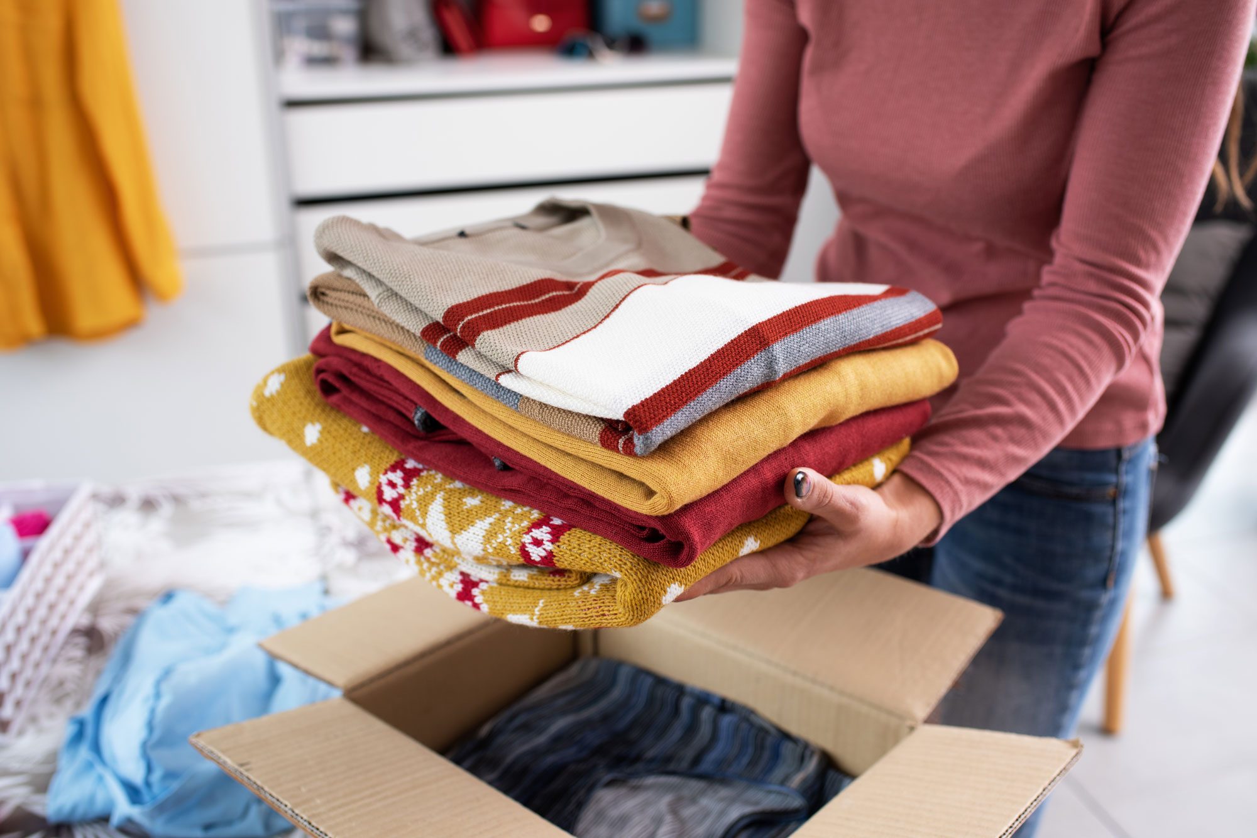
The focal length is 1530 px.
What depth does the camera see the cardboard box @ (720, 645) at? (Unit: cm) It's about 96.7 centimeters away.
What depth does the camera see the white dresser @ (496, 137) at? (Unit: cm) It's about 213.4 centimeters away.
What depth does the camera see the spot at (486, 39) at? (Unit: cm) It's about 244.9 centimeters away.
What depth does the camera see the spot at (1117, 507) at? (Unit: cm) It's about 103.7 centimeters away.
